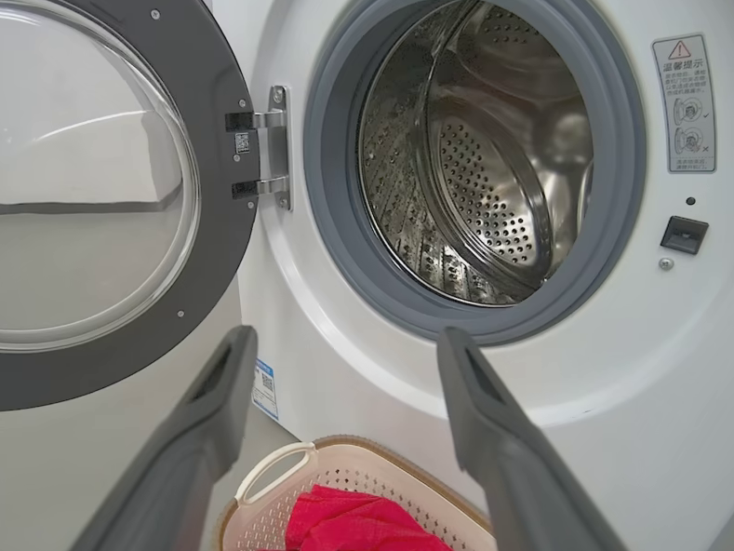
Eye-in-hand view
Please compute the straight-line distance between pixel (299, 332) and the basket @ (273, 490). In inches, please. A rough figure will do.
8 in
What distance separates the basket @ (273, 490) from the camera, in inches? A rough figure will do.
20 in
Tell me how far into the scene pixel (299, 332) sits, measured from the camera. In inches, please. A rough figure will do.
24 in
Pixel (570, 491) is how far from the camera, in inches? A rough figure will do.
3 in
